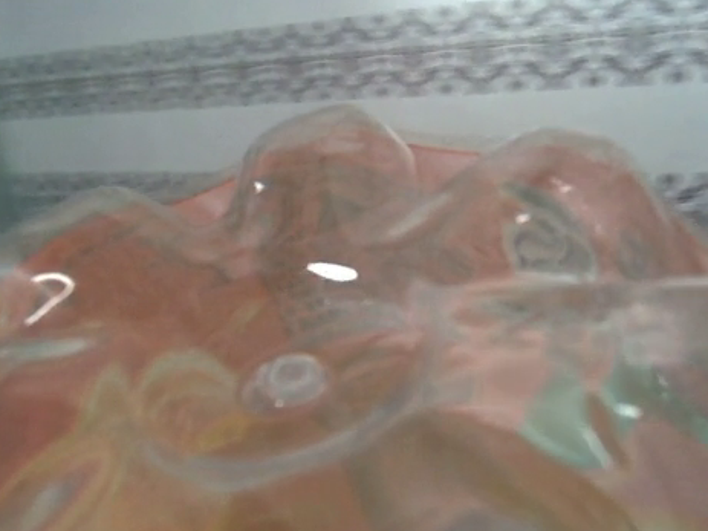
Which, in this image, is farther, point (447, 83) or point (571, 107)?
point (447, 83)

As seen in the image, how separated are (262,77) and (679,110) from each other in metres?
0.37

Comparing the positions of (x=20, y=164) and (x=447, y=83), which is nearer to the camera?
(x=447, y=83)

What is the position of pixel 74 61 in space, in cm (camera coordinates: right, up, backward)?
(-31.3, 22.7, -70.1)

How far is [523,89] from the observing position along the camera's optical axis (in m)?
0.48

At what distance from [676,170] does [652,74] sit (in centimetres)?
7.4

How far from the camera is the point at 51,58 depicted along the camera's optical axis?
2.346 ft

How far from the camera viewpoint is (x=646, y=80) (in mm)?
437

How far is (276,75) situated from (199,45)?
0.09 m

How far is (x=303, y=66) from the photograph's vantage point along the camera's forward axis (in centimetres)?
56.9

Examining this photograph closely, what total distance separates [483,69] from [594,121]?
0.324 ft

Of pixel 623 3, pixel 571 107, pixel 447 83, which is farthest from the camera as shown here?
pixel 447 83

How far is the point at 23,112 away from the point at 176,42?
10.19 inches

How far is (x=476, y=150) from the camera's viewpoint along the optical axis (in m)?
0.51

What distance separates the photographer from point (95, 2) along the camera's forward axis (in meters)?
0.66

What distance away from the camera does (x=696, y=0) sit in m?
0.41

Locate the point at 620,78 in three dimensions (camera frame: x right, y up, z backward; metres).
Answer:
(0.201, 0.141, -0.445)

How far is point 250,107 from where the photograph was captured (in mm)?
609

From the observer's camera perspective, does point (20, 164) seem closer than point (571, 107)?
No

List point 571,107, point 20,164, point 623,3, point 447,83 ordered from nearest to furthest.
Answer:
point 623,3
point 571,107
point 447,83
point 20,164

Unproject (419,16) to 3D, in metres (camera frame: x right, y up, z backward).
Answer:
(0.055, 0.208, -0.507)

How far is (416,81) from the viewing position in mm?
522

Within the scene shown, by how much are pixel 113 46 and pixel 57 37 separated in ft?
0.28
